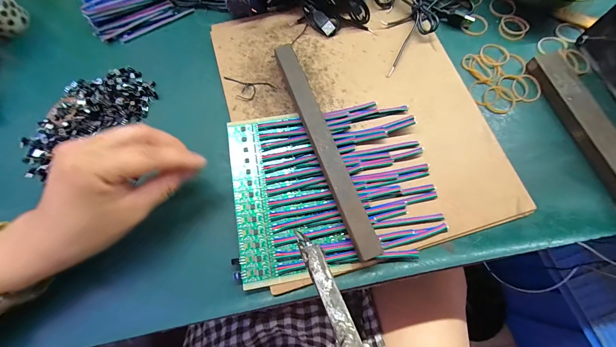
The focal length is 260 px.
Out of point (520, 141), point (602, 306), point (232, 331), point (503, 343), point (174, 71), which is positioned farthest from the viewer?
point (503, 343)

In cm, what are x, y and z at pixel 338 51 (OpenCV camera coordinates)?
(3.7, -14.5, 31.3)

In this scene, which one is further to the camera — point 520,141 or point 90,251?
point 520,141

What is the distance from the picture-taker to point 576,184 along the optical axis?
0.26m

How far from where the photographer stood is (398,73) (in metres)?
0.30

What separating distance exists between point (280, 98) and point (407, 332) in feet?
1.13

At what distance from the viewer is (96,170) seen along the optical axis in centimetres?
17.3

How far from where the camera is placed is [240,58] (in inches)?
12.34

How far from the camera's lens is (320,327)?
0.35 metres

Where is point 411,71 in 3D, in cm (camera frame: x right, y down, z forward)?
(11.8, -11.6, 29.9)

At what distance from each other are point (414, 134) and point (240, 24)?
0.25m

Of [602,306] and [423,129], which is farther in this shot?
[602,306]

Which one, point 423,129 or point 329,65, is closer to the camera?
point 423,129

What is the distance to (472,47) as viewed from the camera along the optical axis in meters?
0.31

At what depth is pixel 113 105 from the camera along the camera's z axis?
0.29m

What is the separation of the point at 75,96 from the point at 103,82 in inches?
1.25

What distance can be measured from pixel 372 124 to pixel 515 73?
0.18 m

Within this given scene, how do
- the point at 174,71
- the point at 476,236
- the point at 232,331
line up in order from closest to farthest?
the point at 476,236 < the point at 174,71 < the point at 232,331

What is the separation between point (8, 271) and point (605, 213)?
19.46 inches

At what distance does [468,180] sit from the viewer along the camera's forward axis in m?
0.26

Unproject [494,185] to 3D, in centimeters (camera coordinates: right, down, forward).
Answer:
(18.0, 1.1, 25.4)

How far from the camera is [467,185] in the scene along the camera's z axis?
0.840 ft

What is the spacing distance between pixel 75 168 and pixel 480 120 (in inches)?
13.89
